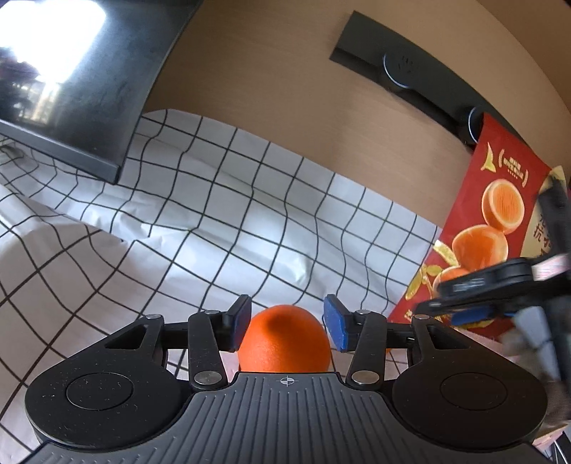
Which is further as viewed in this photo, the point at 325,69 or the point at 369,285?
the point at 369,285

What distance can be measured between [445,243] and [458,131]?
0.173 m

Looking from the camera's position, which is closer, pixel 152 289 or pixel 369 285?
pixel 152 289

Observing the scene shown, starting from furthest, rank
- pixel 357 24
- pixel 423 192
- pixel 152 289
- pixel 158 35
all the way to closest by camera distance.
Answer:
1. pixel 423 192
2. pixel 357 24
3. pixel 152 289
4. pixel 158 35

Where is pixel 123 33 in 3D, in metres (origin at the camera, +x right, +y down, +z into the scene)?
(-0.150, -0.187, 0.157)

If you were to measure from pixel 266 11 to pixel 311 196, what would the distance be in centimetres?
27.1

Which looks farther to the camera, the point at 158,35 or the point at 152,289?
the point at 152,289

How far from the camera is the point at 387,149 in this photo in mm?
338

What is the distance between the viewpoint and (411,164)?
13.55 inches

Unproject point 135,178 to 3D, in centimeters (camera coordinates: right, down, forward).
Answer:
(-18.1, -6.9, 28.0)

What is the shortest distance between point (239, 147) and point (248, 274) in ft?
0.540

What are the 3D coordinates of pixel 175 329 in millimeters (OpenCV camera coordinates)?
(-39, 33, 84)

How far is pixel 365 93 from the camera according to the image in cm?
31.1

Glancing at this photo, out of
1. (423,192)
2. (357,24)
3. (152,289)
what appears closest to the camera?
(152,289)

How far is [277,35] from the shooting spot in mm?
281

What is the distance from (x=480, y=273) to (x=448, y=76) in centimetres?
29.6

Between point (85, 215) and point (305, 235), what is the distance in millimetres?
267

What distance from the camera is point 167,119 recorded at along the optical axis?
295mm

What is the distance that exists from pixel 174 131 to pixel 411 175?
0.330m

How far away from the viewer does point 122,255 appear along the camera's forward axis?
23.8 centimetres

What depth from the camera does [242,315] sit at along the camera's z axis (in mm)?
115

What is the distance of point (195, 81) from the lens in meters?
0.296

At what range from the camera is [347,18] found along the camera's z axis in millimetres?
269
